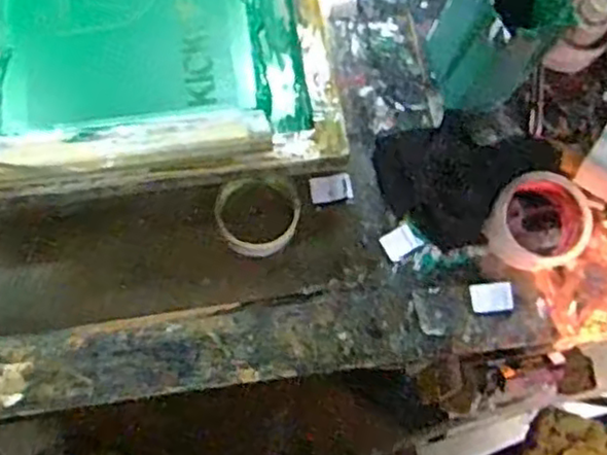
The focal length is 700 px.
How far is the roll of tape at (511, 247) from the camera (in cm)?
70.2
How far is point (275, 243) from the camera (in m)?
0.698
